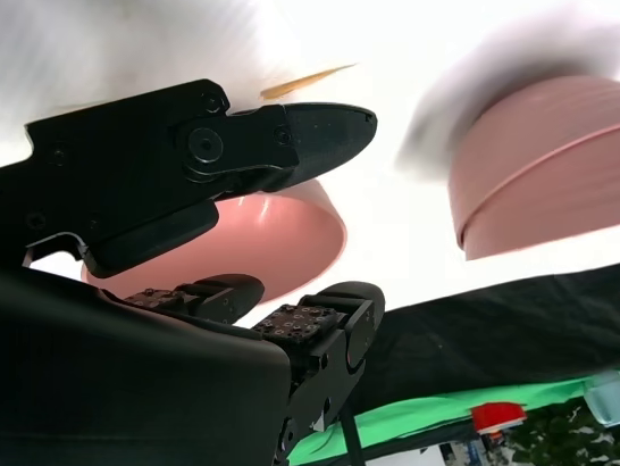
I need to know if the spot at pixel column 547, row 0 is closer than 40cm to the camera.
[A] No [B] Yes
B
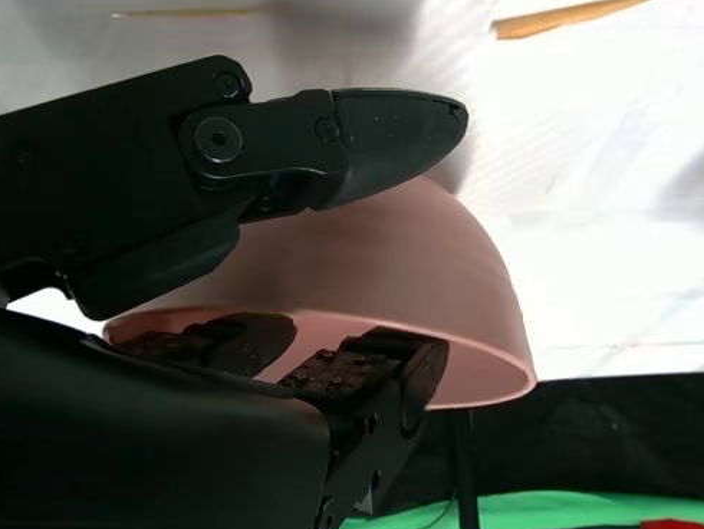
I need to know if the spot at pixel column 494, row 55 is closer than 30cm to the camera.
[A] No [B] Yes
B
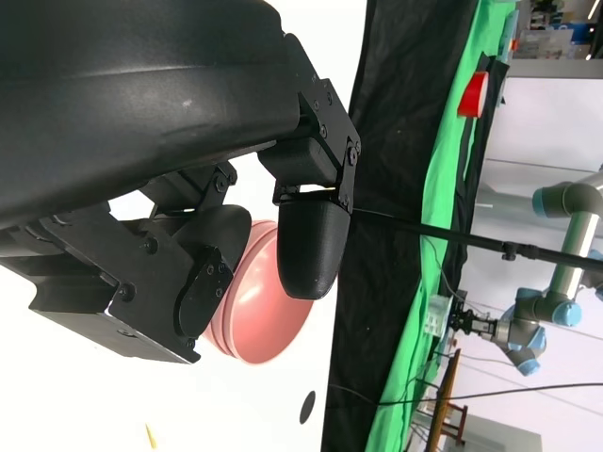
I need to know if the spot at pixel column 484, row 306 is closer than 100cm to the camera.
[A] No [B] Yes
A
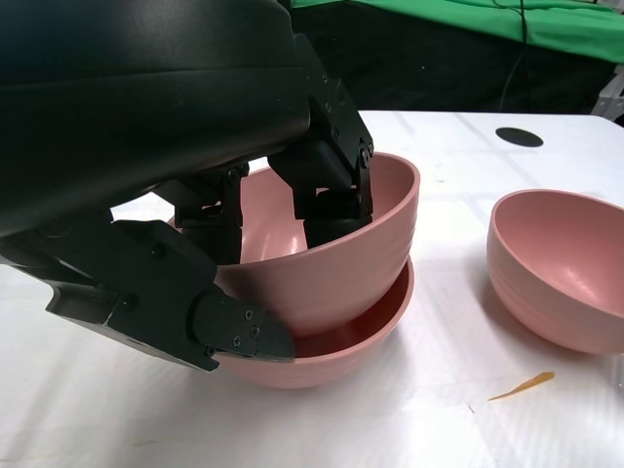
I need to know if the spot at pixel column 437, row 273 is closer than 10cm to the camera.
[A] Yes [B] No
B
